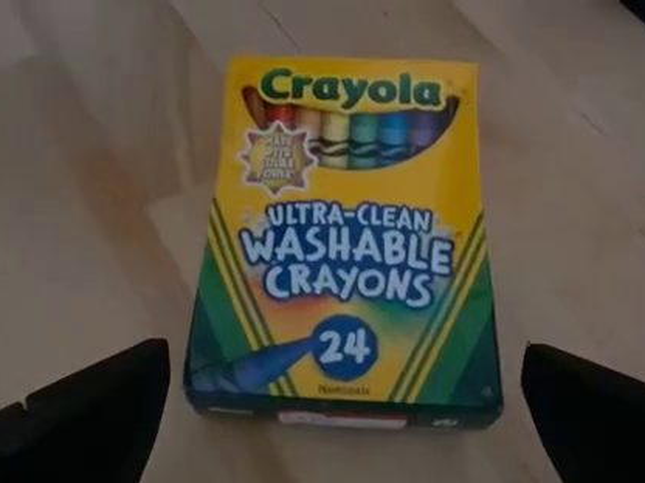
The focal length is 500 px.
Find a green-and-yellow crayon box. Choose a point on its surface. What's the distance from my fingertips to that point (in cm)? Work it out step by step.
Where the fingertips would meet: pixel (357, 371), depth ~ 11.0 cm
Green-and-yellow crayon box: pixel (343, 330), depth ~ 11.5 cm
Forward = object depth - fingertip depth = 11.5 - 11.0 = 0.5 cm
Right of the fingertips ~ -0.3 cm
Down from the fingertips ~ -0.8 cm
Distance = sqrt(forward**2 + right**2 + down**2) = sqrt(0.5**2 + (-0.3)**2 + (-0.8)**2) = 1.0 cm
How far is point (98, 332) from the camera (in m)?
0.140
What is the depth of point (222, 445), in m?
0.131
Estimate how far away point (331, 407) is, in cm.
10.9
